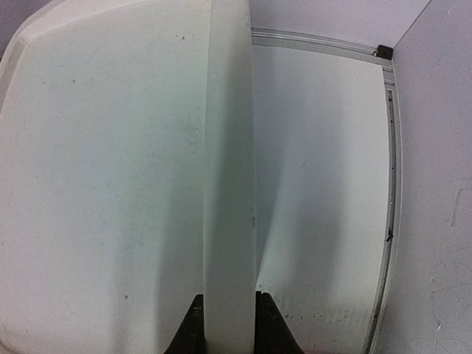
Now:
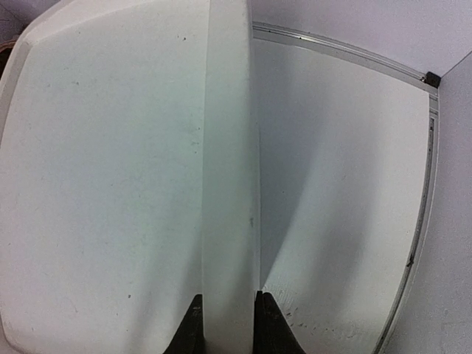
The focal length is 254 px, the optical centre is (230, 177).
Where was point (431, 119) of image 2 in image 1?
[389, 91]
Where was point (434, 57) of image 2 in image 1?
[382, 29]
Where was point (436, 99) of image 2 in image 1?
[391, 70]
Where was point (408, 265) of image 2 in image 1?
[387, 240]
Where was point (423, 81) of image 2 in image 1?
[375, 55]
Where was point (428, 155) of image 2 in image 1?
[391, 127]
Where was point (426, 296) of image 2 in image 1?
[412, 268]
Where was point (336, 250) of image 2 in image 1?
[309, 236]
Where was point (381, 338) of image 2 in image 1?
[374, 316]
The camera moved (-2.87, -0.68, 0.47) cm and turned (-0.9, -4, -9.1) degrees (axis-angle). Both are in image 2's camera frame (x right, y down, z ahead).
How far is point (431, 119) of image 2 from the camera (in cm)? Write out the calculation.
Match in image 1: (389, 91)
Lens distortion: too large to triangulate
Depth ≈ 33.8 cm
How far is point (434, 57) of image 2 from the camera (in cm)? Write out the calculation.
Match in image 1: (382, 29)
Lens distortion: too large to triangulate
Depth ≈ 30.5 cm
